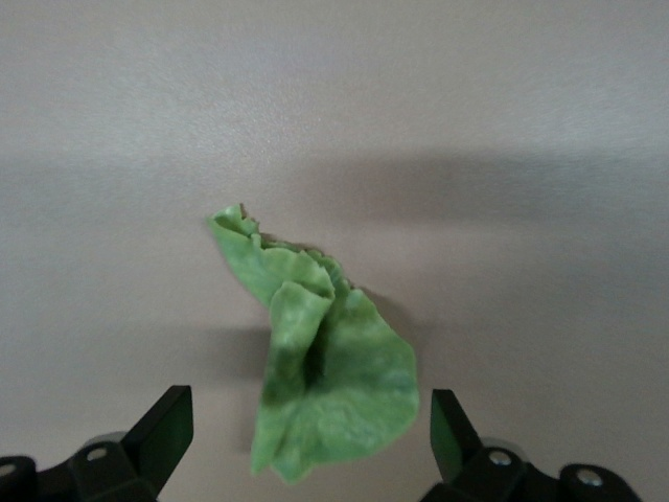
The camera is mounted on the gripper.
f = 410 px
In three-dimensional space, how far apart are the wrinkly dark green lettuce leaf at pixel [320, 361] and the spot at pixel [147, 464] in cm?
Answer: 9 centimetres.
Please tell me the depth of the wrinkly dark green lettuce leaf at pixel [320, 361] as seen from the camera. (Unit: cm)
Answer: 19 centimetres.
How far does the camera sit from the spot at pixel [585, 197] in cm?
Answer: 18 centimetres.
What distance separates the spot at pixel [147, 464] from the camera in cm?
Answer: 12 centimetres.
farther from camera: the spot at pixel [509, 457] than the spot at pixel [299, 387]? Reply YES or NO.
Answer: NO.
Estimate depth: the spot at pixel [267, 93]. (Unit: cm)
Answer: 18 centimetres.
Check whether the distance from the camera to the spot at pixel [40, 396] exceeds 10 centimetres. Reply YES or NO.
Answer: YES.
